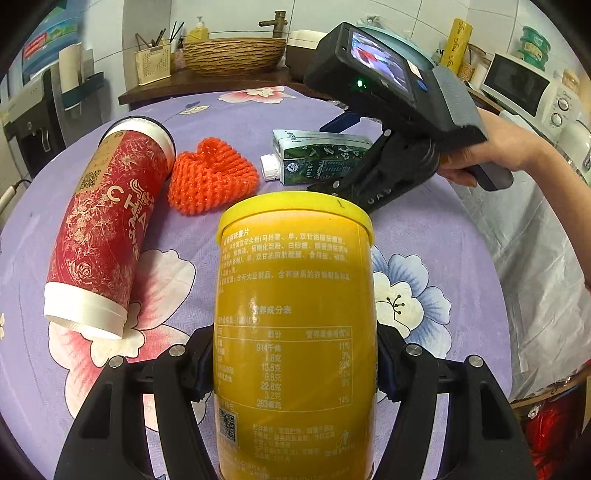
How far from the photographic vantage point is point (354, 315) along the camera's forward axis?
0.069m

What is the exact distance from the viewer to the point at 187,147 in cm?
23.7

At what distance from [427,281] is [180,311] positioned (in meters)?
0.210

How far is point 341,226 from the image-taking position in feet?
0.249

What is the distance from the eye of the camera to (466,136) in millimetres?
105

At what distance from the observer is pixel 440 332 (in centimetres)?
15.7

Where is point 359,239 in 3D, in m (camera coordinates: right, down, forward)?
(0.023, -0.003, 0.081)

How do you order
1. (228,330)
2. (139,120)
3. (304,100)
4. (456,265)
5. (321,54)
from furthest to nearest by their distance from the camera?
(304,100) > (456,265) > (139,120) > (321,54) > (228,330)

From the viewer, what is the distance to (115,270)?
10.3cm

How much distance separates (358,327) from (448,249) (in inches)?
8.45

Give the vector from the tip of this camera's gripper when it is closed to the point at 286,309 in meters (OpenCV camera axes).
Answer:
(-0.002, -0.017, -0.067)

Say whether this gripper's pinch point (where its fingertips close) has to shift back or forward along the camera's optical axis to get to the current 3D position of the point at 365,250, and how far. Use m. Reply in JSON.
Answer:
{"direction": "back", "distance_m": 0.048}

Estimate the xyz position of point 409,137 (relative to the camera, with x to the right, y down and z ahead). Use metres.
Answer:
(0.076, -0.074, 0.126)

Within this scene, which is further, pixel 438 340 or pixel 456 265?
pixel 456 265

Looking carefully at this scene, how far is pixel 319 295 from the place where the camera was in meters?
0.066

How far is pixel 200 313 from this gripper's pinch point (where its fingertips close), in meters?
0.067

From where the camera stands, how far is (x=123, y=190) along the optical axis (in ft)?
0.382

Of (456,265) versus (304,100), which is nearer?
(456,265)

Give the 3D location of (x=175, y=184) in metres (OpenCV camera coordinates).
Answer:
(-0.103, -0.054, 0.168)

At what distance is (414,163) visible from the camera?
12.6 centimetres

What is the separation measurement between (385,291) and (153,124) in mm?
247

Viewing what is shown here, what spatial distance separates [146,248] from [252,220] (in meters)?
0.142

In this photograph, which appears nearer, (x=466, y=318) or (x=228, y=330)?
(x=228, y=330)

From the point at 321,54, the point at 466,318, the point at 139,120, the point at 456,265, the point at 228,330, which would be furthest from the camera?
the point at 456,265

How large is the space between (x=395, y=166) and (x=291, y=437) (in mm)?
158

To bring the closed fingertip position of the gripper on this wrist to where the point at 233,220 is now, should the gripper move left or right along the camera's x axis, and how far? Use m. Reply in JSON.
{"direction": "left", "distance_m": 0.022}

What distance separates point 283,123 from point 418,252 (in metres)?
0.253
